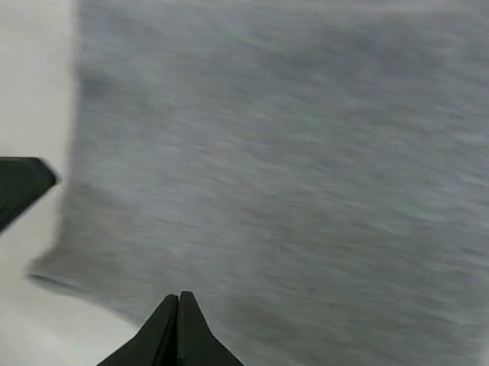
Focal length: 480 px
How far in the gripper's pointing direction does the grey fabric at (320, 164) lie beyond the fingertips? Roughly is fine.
0.07 meters
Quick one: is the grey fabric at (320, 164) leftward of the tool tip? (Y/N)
N
